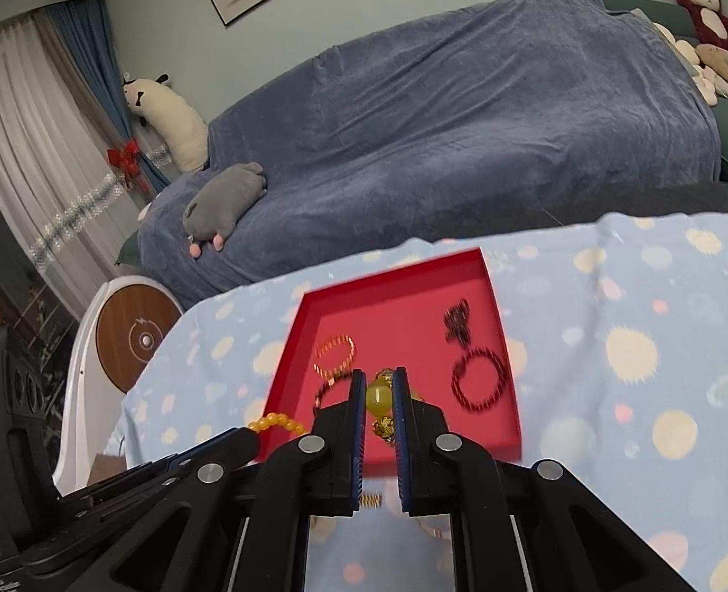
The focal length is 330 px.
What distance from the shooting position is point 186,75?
1.365 m

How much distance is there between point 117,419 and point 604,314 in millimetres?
1323

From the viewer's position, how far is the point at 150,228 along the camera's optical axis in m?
1.157

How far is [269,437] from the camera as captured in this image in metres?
0.305

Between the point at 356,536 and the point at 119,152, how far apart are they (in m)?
1.946

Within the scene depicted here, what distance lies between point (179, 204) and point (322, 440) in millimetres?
1496

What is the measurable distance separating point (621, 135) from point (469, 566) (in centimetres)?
106.4

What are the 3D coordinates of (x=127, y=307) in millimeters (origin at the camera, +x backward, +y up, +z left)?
(-1004, -42, 896)

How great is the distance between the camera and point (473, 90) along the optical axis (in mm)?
976

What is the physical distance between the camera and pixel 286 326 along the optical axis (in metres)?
0.497

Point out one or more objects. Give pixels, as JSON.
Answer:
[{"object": "yellow bead bracelet", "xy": [378, 399]}]

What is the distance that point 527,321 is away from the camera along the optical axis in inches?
12.57

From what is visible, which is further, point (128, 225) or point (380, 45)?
point (128, 225)

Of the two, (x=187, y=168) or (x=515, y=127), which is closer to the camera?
(x=515, y=127)

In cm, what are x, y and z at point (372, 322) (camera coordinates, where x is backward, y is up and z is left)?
(-41.9, -3.4, -1.1)

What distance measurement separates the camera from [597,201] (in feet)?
2.385

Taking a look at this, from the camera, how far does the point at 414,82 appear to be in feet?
3.483

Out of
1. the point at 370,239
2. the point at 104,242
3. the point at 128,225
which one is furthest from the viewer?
the point at 128,225
